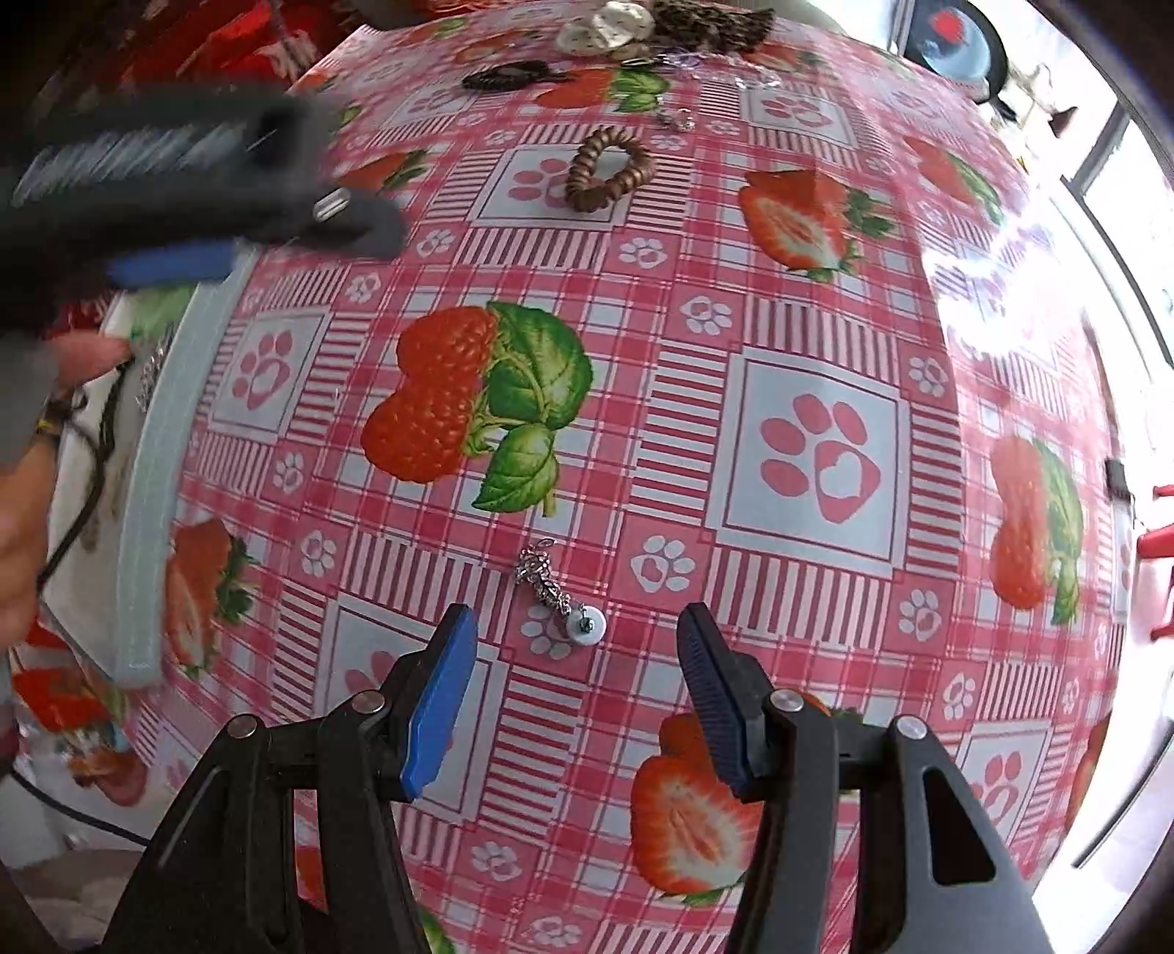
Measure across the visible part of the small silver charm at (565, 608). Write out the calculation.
Physical span ≈ 3.8 cm
Endpoints: (525, 546), (590, 645)
Apparent span = √((590 - 525)² + (645 - 546)²) = 118 px
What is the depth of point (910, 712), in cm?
11.4
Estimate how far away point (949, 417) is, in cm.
13.2
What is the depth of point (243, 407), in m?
0.18
